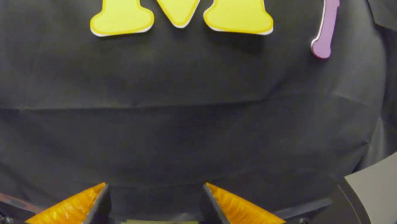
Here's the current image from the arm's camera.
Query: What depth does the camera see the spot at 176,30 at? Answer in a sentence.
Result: The spot at 176,30 is at a depth of 30.0cm.
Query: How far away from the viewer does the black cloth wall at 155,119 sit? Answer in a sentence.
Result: Seen from the camera, the black cloth wall at 155,119 lies at a depth of 39.1cm.
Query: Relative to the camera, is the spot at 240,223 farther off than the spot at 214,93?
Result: Nope
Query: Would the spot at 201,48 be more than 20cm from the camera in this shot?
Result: Yep
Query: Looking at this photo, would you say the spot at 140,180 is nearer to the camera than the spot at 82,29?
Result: Nope
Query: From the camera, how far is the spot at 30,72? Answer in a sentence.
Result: The spot at 30,72 appears at a camera distance of 26.6cm.
